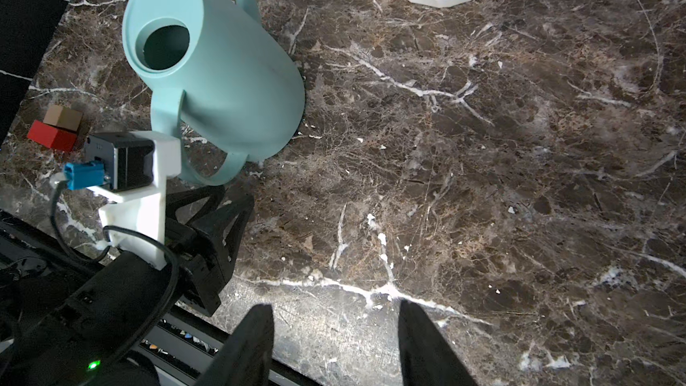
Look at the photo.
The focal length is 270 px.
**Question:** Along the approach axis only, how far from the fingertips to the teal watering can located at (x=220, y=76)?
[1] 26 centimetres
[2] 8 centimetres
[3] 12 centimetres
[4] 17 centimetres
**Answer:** [4] 17 centimetres

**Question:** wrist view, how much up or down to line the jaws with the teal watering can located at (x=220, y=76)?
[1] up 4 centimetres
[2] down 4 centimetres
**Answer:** [1] up 4 centimetres

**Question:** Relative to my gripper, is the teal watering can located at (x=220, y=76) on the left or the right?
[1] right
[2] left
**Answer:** [2] left

